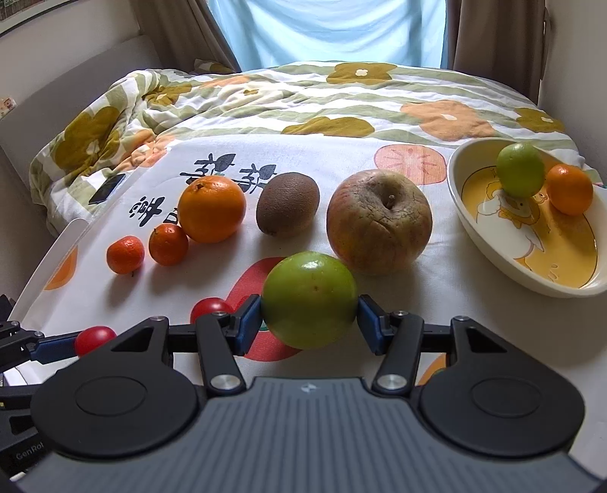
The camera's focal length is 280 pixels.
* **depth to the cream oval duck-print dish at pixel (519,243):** 18.6 cm
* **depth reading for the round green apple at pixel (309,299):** 11.6 cm
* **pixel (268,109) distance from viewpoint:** 87.4 cm
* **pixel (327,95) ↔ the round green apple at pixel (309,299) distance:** 92.6 cm
